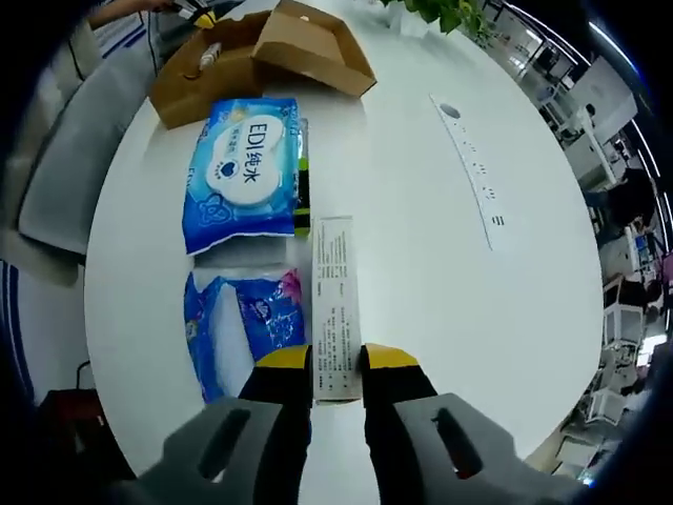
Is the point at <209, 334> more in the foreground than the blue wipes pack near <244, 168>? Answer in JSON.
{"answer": true}
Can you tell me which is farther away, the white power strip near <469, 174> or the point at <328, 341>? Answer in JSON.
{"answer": "white power strip near <469, 174>"}
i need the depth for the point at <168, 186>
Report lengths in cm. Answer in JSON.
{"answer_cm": 20.4}
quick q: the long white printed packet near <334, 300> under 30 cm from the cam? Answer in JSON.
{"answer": true}
